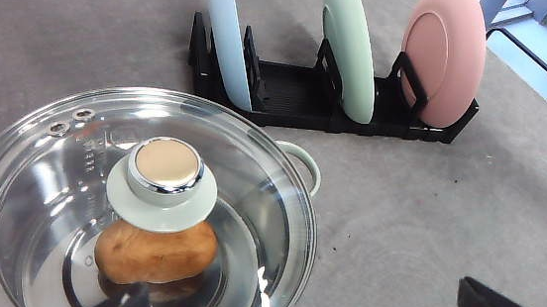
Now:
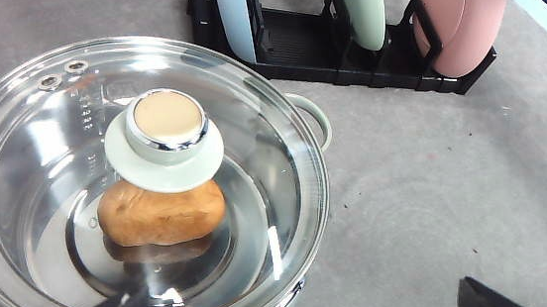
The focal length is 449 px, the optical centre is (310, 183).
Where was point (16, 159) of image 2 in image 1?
[21, 198]
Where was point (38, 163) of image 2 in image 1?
[40, 203]
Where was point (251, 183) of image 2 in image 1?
[242, 224]
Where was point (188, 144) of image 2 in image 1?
[184, 187]
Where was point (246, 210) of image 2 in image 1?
[237, 250]
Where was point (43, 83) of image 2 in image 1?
[51, 129]
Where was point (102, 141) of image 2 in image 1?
[103, 182]
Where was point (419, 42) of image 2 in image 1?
[406, 94]
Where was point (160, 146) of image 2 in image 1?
[158, 189]
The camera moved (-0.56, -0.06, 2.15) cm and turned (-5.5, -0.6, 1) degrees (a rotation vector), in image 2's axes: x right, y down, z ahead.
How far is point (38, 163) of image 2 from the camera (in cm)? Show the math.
In image 1: (40, 203)
Lens distortion: small
Corrected for the turn = (40, 203) rotated by (5.5, 0.6, -1) degrees = (46, 165)
Disparity in x = 46 - 38 = 8 px, too small to triangulate
Estimated depth ~ 33.7 cm
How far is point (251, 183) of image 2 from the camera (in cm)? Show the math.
In image 1: (242, 224)
Lens distortion: small
Corrected for the turn = (242, 224) rotated by (5.5, 0.6, -1) degrees = (247, 182)
Disparity in x = 247 - 251 = -4 px, too small to triangulate
Estimated depth ~ 43.3 cm
